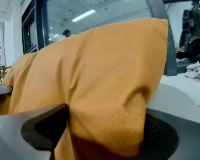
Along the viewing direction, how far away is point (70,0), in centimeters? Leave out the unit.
200.1
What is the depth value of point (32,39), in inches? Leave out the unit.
62.3
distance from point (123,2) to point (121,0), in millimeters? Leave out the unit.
194
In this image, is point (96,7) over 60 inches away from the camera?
yes
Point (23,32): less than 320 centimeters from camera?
yes
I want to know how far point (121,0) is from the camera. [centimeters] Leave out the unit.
240.4
